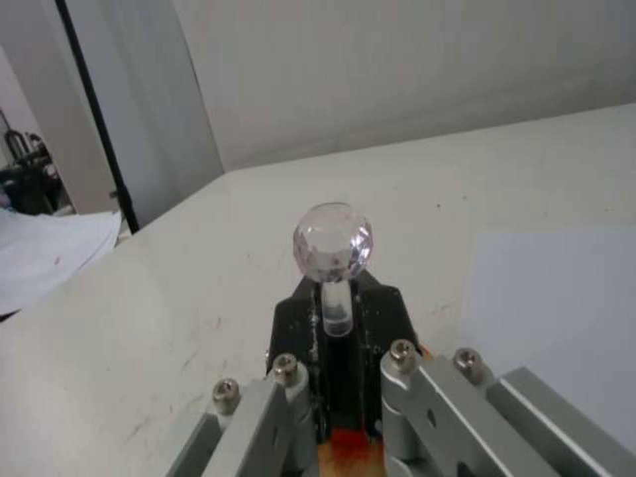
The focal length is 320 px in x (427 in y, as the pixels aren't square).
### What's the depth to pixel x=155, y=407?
0.211 meters from the camera.

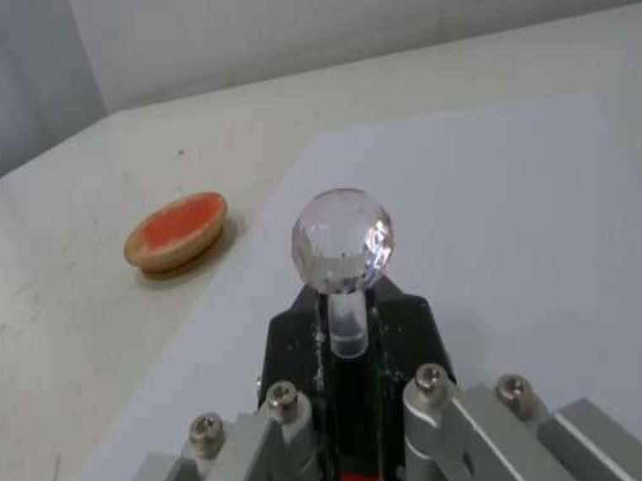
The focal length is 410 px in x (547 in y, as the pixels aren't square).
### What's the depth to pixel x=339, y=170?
0.295 meters from the camera.

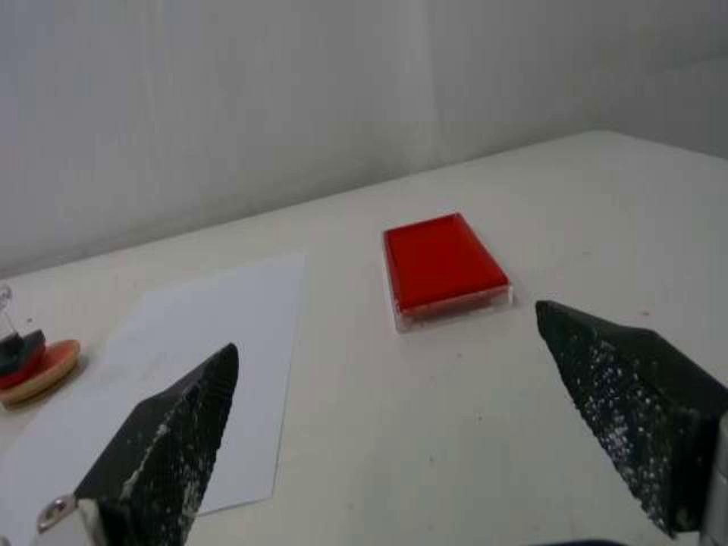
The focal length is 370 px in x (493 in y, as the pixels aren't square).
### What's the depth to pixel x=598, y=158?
0.515 meters from the camera.

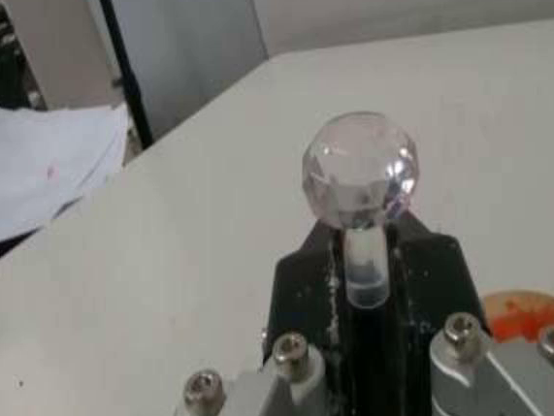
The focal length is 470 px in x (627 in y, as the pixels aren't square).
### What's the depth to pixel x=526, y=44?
0.420 meters from the camera.

